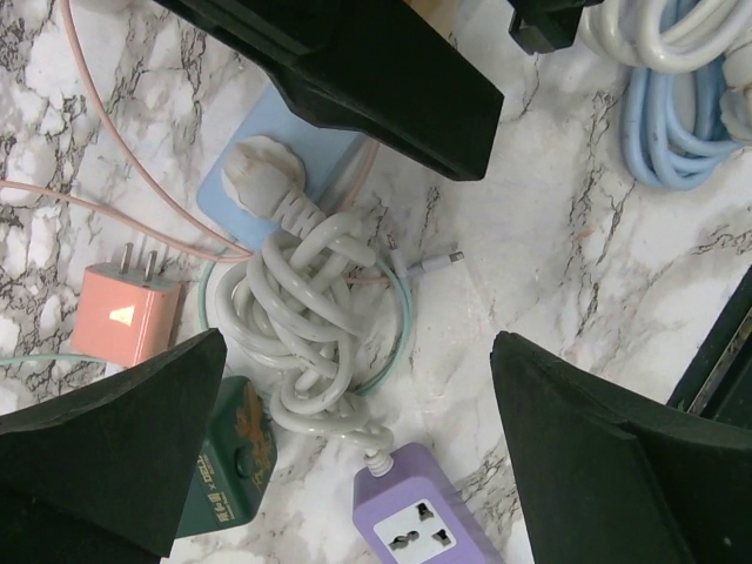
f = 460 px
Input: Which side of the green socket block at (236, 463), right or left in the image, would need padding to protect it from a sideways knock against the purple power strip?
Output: Right.
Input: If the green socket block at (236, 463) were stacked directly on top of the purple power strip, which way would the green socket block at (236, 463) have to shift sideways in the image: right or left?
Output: Right.
